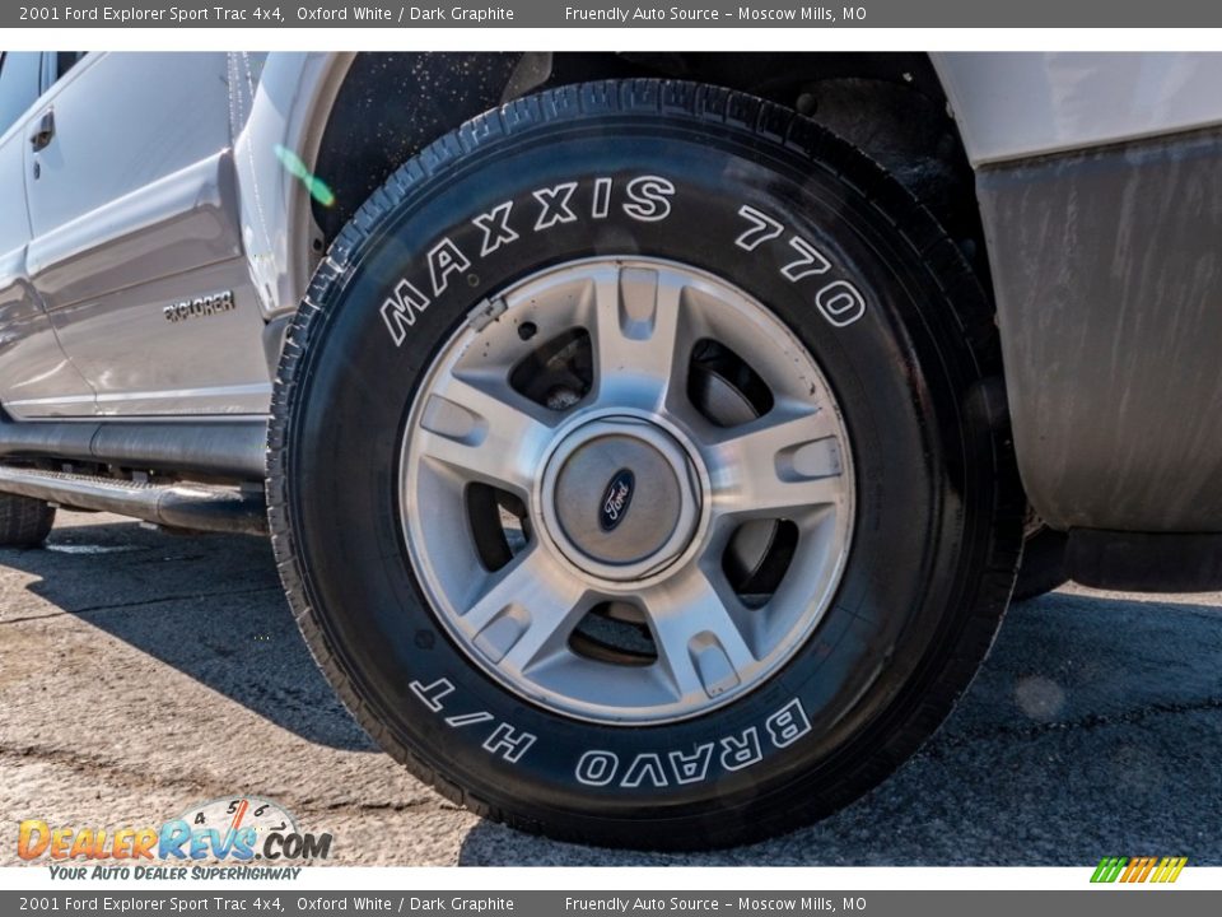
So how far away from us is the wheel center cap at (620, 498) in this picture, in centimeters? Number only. 133.2
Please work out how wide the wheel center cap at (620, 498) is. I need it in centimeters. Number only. 15.7
